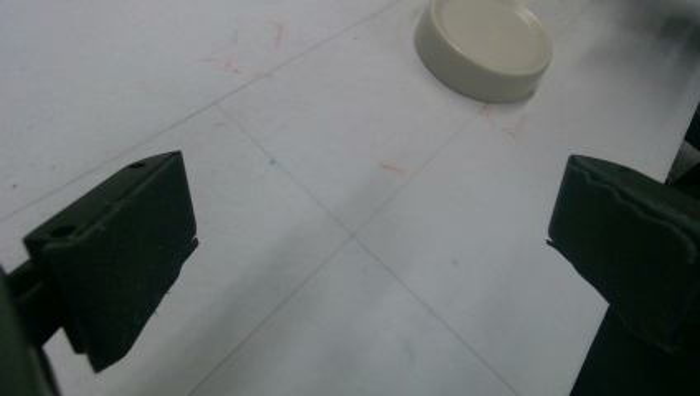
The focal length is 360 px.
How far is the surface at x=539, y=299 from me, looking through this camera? 15.8 centimeters
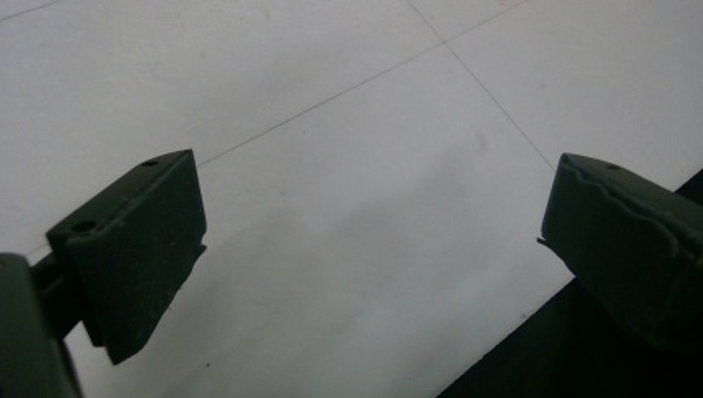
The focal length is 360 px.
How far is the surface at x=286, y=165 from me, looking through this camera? 12.7 centimeters
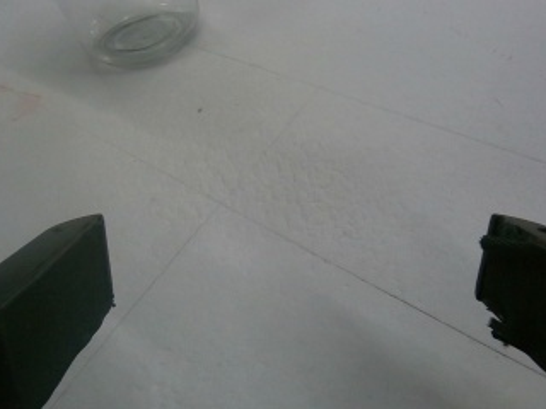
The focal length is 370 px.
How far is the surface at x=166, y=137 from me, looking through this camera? 19.8 centimeters
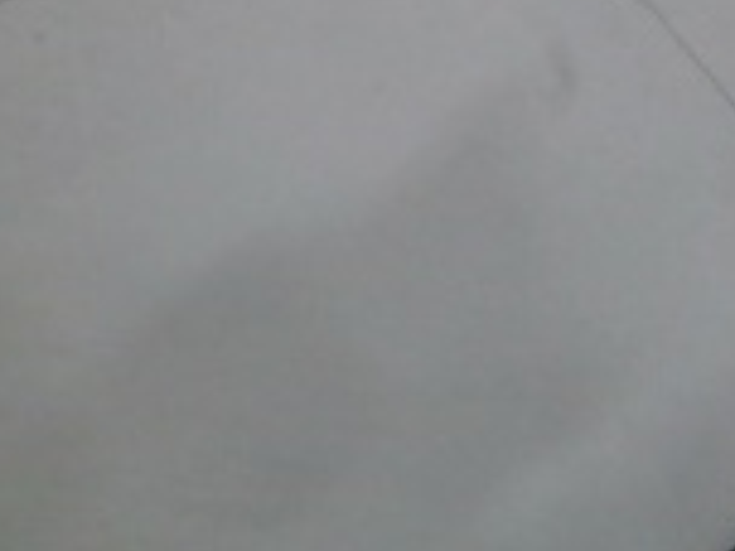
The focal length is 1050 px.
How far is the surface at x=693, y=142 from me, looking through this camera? 14.9 centimeters
